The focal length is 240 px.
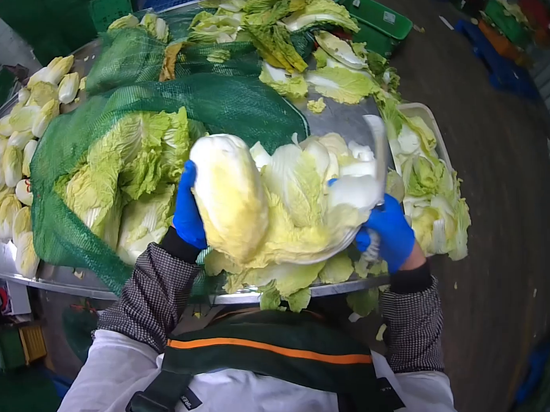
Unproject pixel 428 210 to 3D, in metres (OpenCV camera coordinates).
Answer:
(0.506, 0.013, 0.687)

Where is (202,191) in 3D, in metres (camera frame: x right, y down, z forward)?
(-0.097, -0.019, 0.315)

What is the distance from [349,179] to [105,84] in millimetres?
673

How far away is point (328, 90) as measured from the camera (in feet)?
1.996

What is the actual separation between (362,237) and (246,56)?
1.940ft

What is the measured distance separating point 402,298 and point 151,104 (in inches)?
22.21

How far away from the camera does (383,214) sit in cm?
29.9

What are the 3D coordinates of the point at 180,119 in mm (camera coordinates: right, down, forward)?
(-180, -168, 425)

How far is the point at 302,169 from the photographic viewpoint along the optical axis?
47.7cm

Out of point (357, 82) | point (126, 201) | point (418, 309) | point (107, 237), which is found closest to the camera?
point (418, 309)

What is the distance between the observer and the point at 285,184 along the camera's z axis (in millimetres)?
460

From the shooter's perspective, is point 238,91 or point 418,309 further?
point 238,91

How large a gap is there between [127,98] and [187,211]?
300mm

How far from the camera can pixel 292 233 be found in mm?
350

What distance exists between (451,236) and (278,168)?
2.164 ft

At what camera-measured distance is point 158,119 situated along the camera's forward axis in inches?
17.25

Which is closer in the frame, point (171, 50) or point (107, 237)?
point (107, 237)

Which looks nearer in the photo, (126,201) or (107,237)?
(107,237)

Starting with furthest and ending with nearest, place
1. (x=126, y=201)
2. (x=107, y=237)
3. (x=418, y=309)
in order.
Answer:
(x=126, y=201), (x=107, y=237), (x=418, y=309)

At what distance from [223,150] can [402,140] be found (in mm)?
760

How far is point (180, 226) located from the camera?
343mm

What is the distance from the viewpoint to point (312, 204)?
46.3 cm

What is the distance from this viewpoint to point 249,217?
28.8 centimetres
